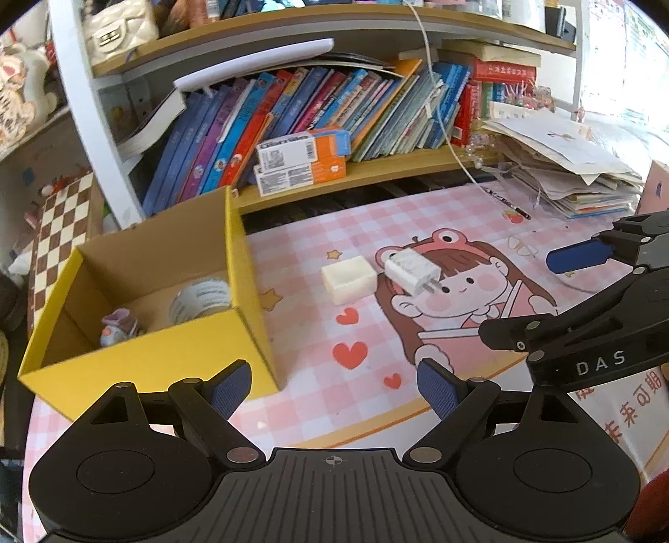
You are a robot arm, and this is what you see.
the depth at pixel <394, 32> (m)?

Close to 0.522 meters.

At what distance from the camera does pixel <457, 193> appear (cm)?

Roughly 51.2 centimeters from the viewpoint.

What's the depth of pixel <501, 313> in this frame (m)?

About 0.315 meters from the camera.

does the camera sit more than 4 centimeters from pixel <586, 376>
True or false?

true

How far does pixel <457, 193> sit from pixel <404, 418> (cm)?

approx 41.9 centimeters

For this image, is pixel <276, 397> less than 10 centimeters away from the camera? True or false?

false

